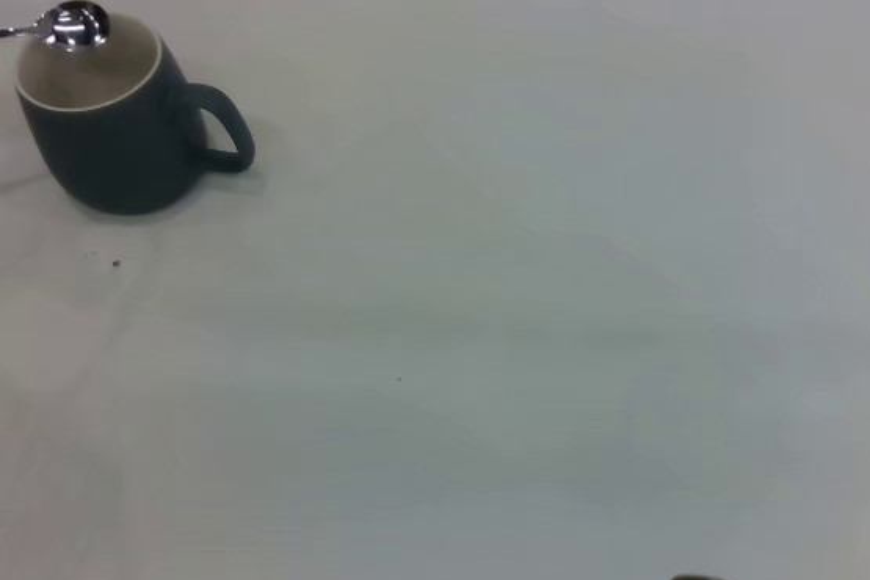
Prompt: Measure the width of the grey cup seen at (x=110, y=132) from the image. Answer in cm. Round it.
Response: 9 centimetres

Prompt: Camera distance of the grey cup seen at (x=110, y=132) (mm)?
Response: 520 millimetres

